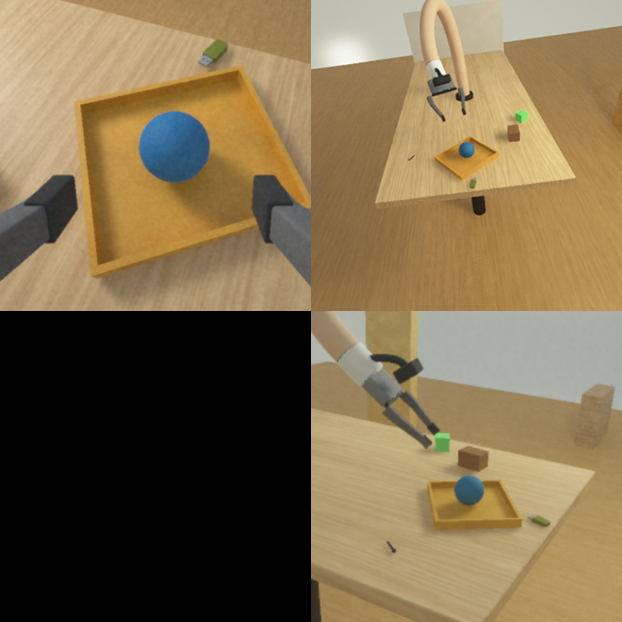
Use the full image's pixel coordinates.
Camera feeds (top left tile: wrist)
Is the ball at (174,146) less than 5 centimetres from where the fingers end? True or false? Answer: false
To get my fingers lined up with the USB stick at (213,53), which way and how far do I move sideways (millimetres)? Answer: 36 millimetres right or so.
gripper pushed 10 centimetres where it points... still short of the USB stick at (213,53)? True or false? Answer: true
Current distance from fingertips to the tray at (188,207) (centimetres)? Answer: 12.9 centimetres away.
